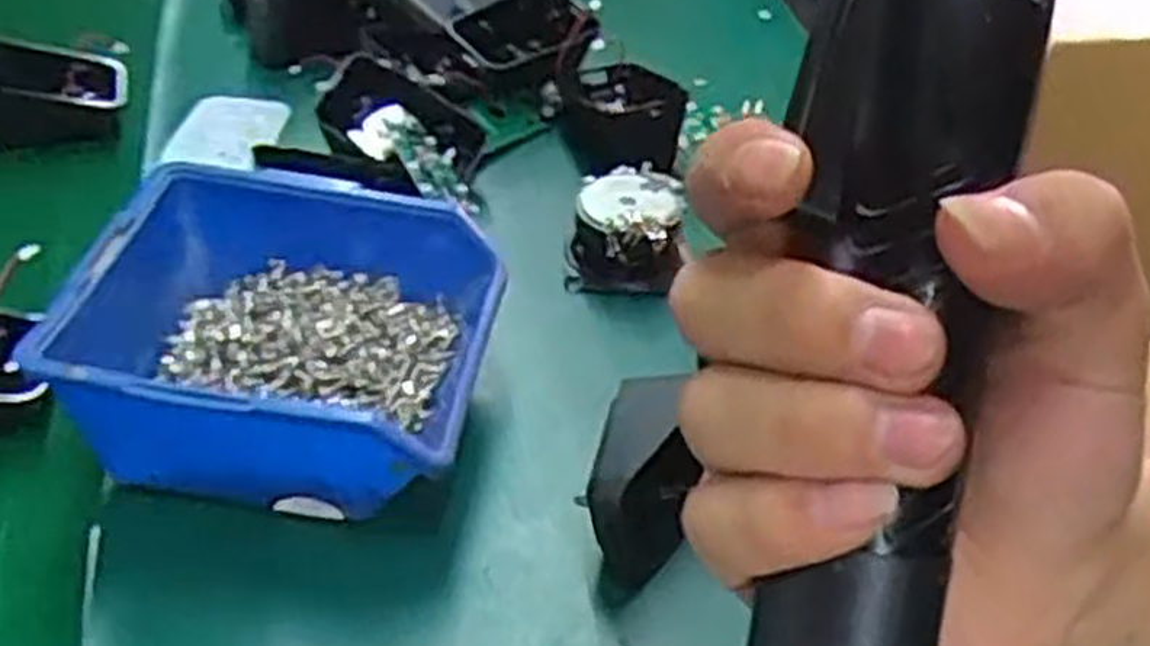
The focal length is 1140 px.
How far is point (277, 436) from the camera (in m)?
0.346
